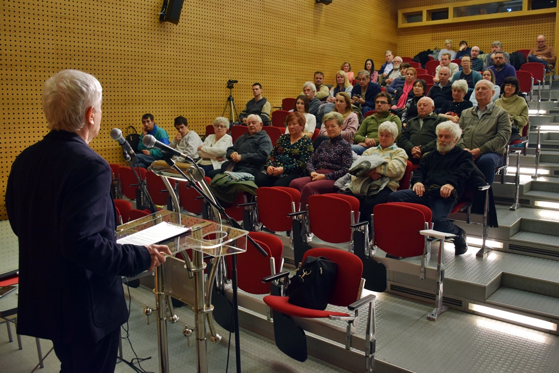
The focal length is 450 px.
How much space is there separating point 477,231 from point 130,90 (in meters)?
5.03

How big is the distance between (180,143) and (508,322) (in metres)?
4.28

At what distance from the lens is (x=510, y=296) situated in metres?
2.88

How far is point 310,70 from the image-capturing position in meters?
9.22

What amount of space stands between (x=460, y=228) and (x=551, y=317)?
0.98m

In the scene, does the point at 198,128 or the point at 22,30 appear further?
the point at 198,128

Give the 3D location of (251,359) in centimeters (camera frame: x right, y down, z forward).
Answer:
(-16, 99, 256)

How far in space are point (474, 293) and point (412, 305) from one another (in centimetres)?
39

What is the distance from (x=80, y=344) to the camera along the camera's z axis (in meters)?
1.39

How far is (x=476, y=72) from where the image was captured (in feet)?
21.1

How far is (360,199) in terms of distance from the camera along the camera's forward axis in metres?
3.75

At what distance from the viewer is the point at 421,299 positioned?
9.92ft

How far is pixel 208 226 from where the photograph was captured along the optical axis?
1761mm

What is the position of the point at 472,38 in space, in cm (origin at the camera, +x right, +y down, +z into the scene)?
(461, -353, 1068)

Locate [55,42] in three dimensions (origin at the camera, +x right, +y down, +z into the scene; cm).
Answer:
(-286, -183, 571)

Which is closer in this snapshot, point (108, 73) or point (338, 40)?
point (108, 73)

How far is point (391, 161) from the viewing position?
3.74 metres

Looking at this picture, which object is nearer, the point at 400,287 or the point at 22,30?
the point at 400,287

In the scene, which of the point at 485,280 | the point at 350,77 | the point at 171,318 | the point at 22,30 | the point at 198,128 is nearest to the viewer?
the point at 171,318

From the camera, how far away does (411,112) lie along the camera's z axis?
17.4ft

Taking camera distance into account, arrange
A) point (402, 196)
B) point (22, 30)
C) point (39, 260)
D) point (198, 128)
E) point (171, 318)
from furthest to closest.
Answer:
point (198, 128), point (22, 30), point (402, 196), point (171, 318), point (39, 260)

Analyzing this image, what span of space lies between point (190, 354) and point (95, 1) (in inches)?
205

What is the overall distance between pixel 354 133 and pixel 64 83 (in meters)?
4.02
